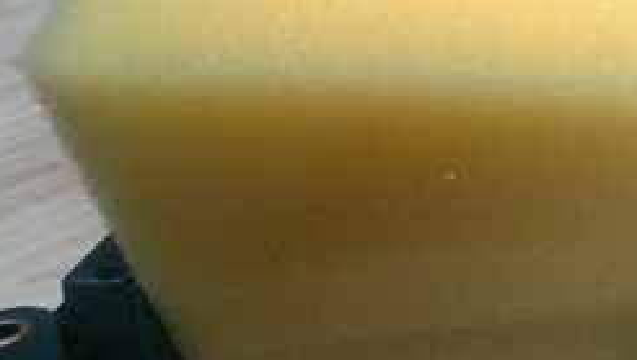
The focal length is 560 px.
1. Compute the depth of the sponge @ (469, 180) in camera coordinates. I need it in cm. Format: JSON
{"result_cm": 4.3}
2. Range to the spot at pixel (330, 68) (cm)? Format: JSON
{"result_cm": 3.6}
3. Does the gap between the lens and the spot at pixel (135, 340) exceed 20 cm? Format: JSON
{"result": false}
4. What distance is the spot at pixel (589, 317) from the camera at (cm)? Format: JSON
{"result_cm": 6.1}
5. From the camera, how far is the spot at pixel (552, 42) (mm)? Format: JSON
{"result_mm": 37}
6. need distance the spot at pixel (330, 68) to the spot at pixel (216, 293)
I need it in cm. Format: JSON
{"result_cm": 3.1}
